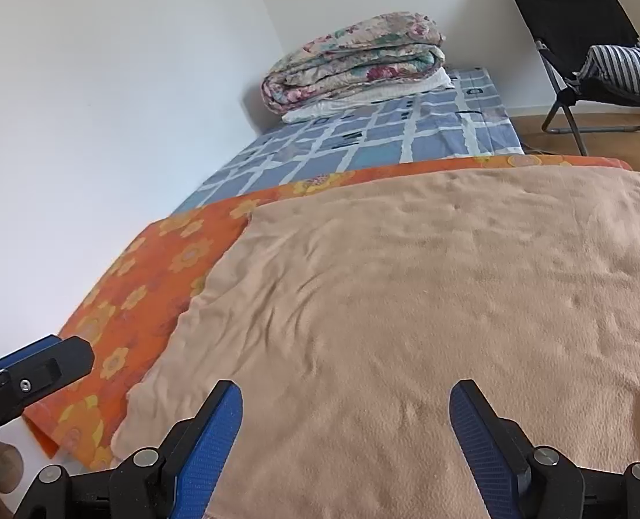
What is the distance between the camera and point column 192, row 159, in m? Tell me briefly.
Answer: The estimated depth of point column 192, row 159 from the camera is 1.172m.
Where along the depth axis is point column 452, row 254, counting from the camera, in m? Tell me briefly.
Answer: Measured from the camera, point column 452, row 254 is 0.377m away.
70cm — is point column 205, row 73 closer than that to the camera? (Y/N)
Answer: N.
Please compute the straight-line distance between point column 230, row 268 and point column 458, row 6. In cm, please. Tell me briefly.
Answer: A string stretched from point column 230, row 268 to point column 458, row 6 would measure 165.2cm.
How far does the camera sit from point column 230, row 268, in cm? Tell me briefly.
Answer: The estimated depth of point column 230, row 268 from the camera is 52.9cm.
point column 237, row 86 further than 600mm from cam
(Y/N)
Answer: Y.
